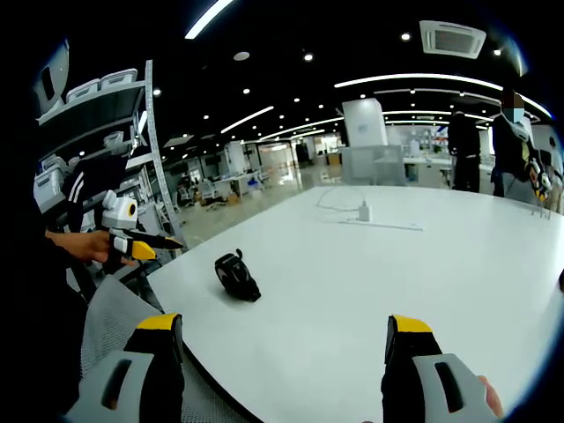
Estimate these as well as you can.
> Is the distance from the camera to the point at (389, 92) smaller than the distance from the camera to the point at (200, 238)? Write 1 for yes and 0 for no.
0
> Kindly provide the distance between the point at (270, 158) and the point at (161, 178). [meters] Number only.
4.30
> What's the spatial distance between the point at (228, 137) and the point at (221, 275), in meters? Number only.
5.44
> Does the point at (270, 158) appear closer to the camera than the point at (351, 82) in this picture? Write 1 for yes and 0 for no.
0
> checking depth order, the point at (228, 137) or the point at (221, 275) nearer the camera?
point at (221, 275)
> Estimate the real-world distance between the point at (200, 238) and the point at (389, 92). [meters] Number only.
5.32
